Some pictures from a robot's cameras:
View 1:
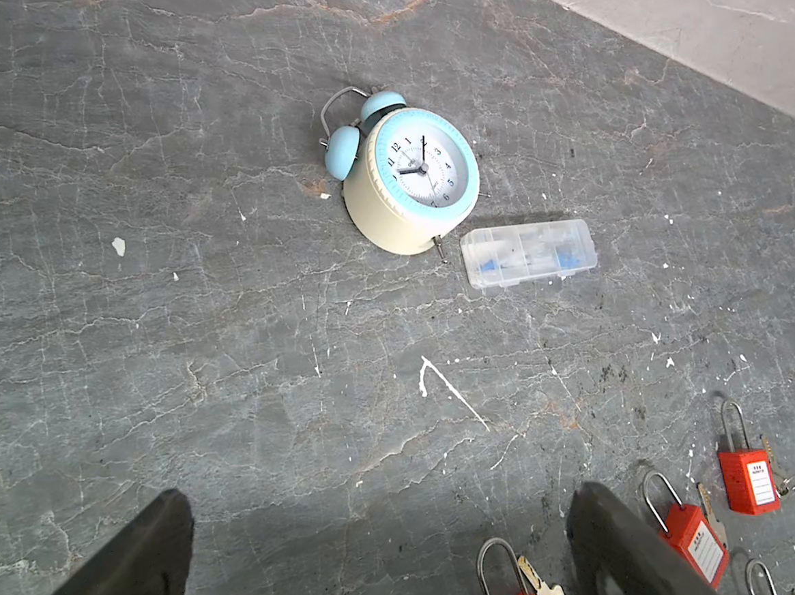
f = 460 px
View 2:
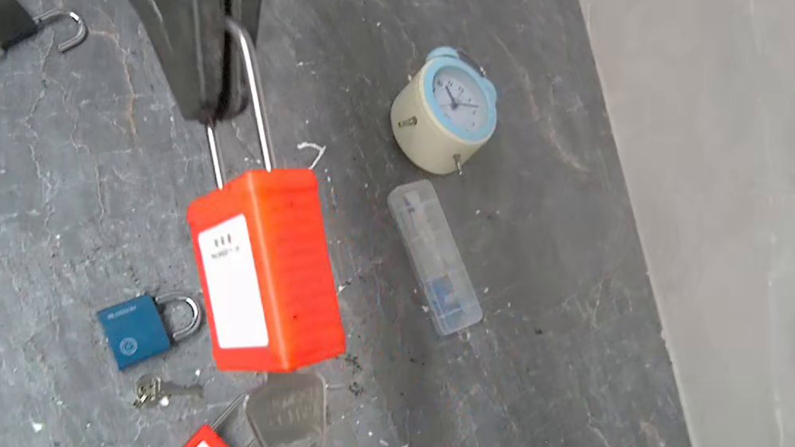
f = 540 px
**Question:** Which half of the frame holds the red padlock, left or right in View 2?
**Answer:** left

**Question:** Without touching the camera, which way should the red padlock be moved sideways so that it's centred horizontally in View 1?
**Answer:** left

